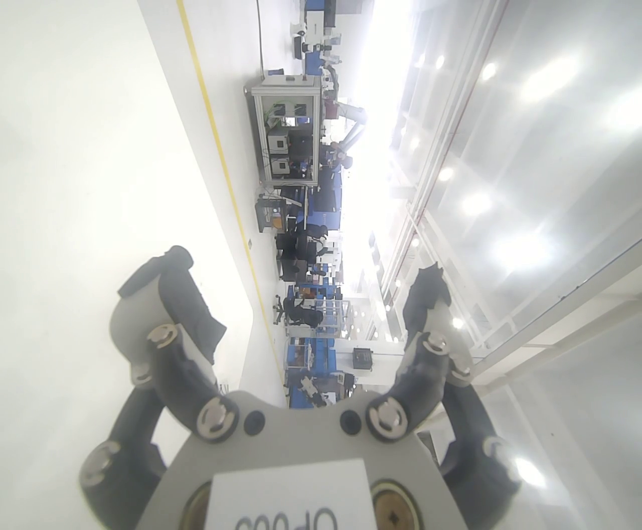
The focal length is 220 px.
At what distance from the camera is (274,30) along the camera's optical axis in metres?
3.87

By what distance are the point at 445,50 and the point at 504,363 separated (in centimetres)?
797.8

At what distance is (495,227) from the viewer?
5.17 m

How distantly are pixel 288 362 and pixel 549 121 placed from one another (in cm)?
785.0

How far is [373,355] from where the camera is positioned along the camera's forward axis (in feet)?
23.32

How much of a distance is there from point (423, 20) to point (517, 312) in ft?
24.37

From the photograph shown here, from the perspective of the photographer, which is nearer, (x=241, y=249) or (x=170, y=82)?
(x=170, y=82)

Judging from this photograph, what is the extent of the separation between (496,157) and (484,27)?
275.8 cm

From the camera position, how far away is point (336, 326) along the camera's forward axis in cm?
698.2

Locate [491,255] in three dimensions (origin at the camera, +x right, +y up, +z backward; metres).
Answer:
(4.369, 0.178, -5.343)

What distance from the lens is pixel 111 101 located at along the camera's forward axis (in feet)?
0.95

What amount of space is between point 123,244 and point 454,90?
7724 mm

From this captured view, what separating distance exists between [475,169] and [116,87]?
713.3cm

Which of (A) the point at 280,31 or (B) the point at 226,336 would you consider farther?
(A) the point at 280,31

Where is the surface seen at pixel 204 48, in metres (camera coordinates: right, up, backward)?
(-0.835, 1.716, -1.790)

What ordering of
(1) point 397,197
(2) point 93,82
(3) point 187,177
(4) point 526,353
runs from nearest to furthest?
1. (2) point 93,82
2. (3) point 187,177
3. (4) point 526,353
4. (1) point 397,197

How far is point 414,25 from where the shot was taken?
5.41 m

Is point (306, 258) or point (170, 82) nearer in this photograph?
point (170, 82)

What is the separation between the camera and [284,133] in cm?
305.7

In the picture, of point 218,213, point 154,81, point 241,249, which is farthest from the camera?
point 241,249

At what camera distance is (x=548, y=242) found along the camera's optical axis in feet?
13.91

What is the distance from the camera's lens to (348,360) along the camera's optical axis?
6993mm

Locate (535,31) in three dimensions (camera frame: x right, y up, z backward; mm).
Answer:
(4207, 4287, -4148)
